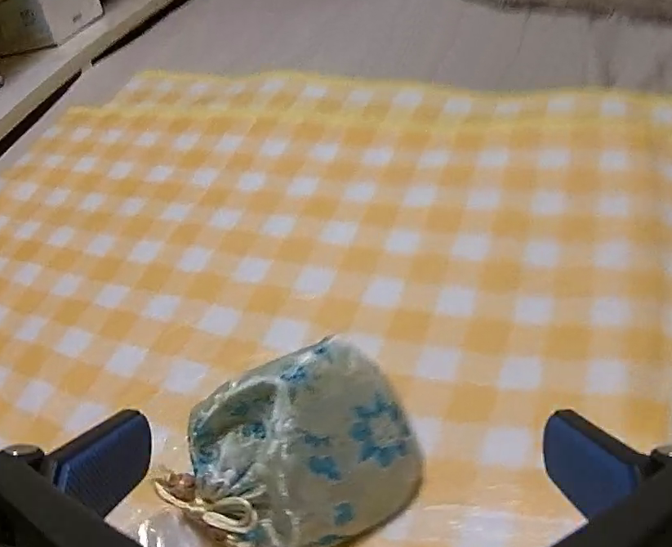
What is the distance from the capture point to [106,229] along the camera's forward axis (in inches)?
15.46

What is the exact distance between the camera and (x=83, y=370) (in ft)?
0.990

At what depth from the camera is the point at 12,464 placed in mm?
79

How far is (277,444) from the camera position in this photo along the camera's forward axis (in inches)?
8.36

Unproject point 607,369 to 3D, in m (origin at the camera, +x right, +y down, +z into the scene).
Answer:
(0.120, 0.043, 0.247)

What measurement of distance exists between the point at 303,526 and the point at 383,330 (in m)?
0.115

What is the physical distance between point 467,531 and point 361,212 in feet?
0.675

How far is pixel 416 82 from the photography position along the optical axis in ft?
1.537

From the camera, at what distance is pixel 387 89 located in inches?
18.15

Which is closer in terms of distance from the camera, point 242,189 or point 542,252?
point 542,252

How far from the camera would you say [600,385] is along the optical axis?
0.795ft

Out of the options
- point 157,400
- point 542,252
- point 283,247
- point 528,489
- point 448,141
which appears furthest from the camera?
point 448,141

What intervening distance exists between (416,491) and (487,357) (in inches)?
2.89

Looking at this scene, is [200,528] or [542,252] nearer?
[200,528]

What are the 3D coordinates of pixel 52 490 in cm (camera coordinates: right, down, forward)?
(-3.9, 3.0, 7.3)

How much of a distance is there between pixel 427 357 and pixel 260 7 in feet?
1.757

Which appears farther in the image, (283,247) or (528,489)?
(283,247)

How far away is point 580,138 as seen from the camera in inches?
14.21

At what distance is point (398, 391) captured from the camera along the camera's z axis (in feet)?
0.889

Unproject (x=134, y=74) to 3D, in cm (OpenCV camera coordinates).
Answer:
(-20.5, -20.0, 57.1)

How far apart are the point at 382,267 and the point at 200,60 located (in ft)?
1.173

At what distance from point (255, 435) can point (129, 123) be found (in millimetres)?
365

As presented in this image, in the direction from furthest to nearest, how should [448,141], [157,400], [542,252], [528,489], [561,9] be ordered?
1. [561,9]
2. [448,141]
3. [542,252]
4. [157,400]
5. [528,489]
